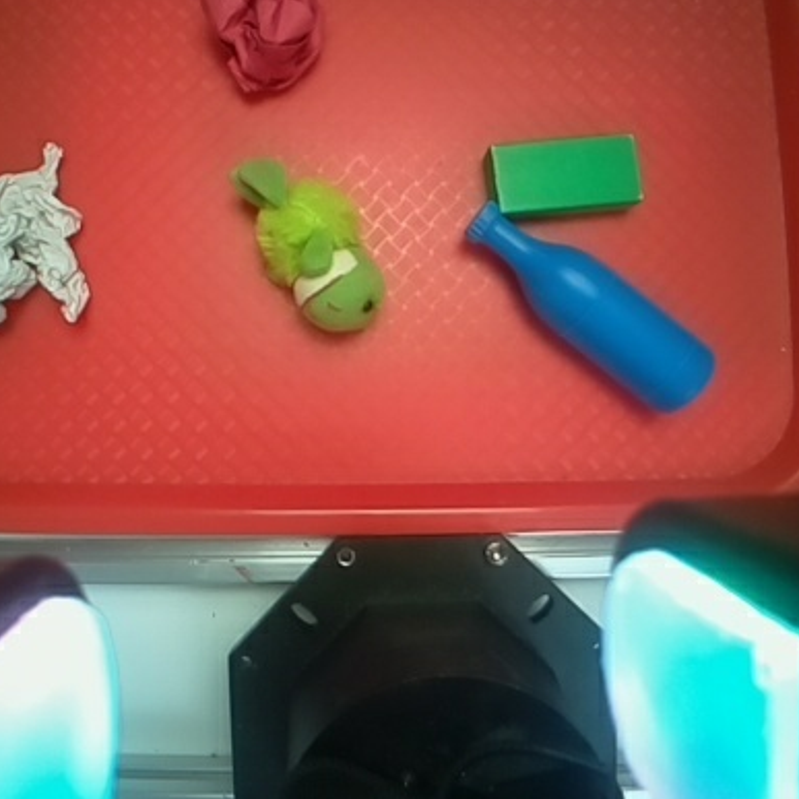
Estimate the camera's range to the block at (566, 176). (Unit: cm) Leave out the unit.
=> 27
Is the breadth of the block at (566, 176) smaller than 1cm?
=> Nope
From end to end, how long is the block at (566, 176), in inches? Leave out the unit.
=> 2
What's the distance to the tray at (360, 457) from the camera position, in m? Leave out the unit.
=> 0.28
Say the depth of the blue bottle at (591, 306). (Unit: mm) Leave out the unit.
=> 259
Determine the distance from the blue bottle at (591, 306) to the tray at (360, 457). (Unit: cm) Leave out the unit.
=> 11
